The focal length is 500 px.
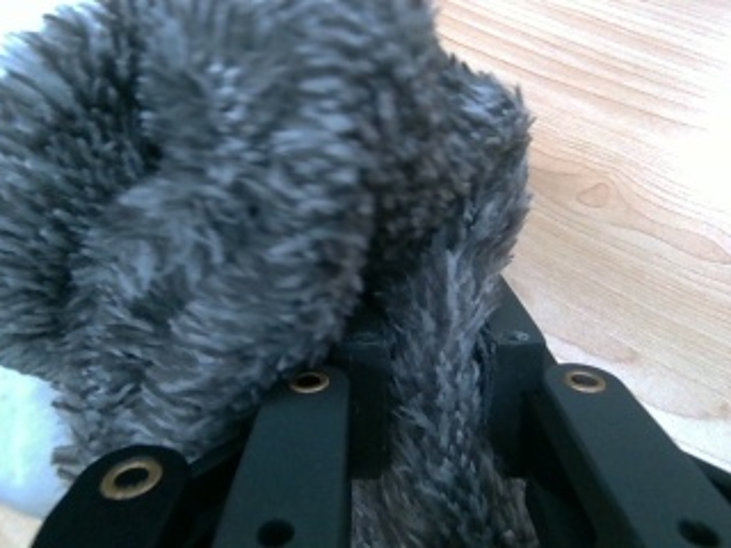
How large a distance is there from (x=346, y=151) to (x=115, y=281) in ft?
0.15

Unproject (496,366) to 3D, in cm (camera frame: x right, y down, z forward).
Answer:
(2.0, 1.4, 7.5)

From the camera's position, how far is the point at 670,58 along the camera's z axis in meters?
0.24

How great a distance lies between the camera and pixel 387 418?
7.9 cm

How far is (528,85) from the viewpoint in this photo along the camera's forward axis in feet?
0.82

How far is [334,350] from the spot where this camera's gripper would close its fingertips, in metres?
0.04

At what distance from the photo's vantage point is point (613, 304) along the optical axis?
194mm

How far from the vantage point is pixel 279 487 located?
0.173ft

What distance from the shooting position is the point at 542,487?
70 mm

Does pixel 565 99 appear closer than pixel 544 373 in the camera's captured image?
No

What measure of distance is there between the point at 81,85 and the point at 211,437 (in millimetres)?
58

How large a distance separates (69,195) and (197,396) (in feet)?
0.13

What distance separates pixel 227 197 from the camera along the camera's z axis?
0.07 meters

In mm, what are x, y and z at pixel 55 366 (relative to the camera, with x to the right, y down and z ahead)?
(-54, 16, 88)

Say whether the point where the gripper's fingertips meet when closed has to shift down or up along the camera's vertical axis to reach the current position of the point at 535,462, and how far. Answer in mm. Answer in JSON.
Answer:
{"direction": "down", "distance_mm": 21}

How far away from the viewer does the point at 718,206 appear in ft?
0.67

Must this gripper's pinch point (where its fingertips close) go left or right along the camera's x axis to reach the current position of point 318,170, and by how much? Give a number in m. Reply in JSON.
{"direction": "left", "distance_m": 0.017}

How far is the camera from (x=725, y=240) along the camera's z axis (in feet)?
0.65

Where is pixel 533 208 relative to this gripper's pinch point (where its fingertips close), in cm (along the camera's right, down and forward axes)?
(6.3, -3.5, 10.7)

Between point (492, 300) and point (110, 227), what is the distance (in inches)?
2.55

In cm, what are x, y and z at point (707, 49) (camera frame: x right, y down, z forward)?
(17.2, -11.3, 24.4)

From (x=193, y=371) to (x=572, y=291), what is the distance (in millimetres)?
166

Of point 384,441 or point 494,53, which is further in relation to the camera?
point 494,53

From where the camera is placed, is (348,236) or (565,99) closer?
(348,236)
